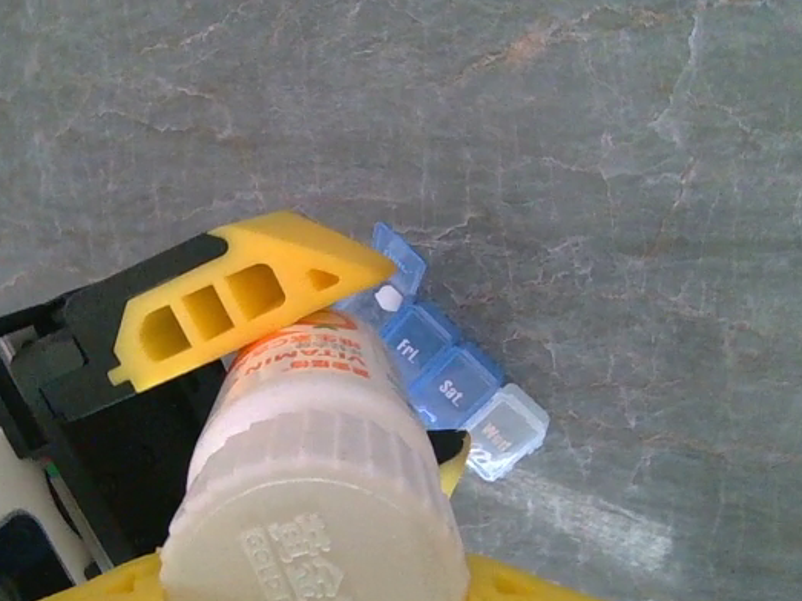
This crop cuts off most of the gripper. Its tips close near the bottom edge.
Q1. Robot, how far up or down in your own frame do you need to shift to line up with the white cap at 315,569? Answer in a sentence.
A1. Moving 1.5 cm up aligns it.

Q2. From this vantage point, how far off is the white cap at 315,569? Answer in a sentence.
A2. Its depth is about 7.6 cm.

